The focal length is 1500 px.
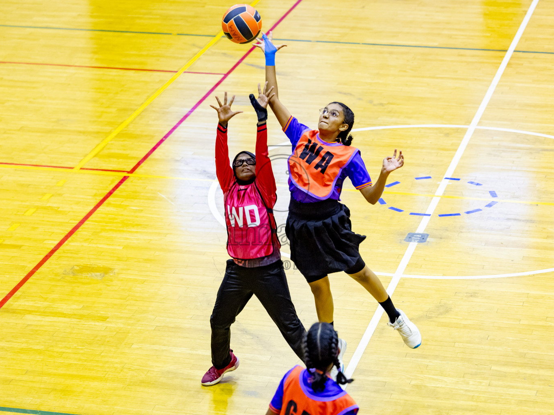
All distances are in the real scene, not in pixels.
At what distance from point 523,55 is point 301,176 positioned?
15.7 m

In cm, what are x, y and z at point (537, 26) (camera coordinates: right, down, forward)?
(486, -339, 2795)

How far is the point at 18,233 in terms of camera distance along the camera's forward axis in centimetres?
1602

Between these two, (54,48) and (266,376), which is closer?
(266,376)

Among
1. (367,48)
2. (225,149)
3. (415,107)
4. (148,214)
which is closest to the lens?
(225,149)

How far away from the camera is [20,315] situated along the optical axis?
13.3 m

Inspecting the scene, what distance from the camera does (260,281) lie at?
10.3 meters

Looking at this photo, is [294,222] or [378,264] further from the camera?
[378,264]

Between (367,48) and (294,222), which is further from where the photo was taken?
(367,48)

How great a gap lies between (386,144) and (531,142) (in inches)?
72.8

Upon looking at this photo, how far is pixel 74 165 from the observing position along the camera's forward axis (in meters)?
19.0

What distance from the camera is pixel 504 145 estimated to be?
62.8ft

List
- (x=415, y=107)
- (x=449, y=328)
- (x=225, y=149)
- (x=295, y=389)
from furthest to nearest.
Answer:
(x=415, y=107)
(x=449, y=328)
(x=225, y=149)
(x=295, y=389)

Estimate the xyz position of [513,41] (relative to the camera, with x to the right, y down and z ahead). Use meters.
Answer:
(4.18, -2.93, 26.51)

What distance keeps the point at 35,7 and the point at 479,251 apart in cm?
1966

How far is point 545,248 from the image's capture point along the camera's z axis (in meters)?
14.8

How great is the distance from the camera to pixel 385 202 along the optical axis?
55.2 feet

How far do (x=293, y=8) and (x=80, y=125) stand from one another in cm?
1066

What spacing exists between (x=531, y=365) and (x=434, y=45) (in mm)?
15514

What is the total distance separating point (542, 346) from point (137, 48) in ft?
54.3

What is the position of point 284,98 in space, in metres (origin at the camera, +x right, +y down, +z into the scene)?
(0.12, -1.63, 22.45)

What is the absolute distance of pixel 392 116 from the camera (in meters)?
21.1

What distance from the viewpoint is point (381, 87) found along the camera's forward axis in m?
23.2
